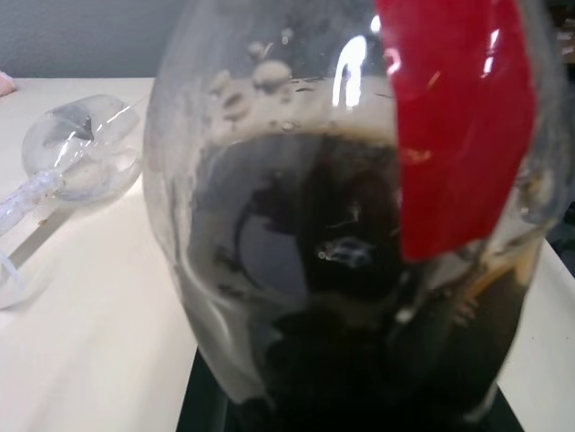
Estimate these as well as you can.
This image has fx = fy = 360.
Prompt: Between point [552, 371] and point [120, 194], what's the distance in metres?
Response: Approx. 0.293 m.

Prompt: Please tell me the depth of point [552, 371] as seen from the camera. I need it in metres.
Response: Approx. 0.163 m.

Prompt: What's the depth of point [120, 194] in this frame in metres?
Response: Approx. 0.279 m.

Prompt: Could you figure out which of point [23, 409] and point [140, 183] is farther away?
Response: Point [140, 183].

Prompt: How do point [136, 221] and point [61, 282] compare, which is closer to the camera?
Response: Point [61, 282].

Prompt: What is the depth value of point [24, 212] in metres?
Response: Approx. 0.228 m.

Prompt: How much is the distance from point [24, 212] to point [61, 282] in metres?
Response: Approx. 0.059 m.

